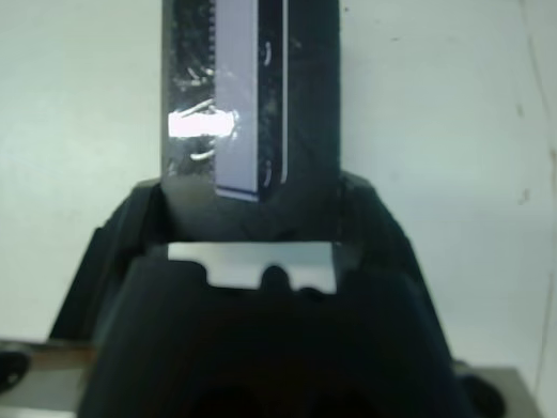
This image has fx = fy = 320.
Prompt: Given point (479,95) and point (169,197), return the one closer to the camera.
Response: I'd say point (169,197).

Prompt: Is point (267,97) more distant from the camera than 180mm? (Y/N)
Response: N

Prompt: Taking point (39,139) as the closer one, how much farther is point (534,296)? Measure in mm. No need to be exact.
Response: About 53mm further away.

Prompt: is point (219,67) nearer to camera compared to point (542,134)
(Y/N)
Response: Y

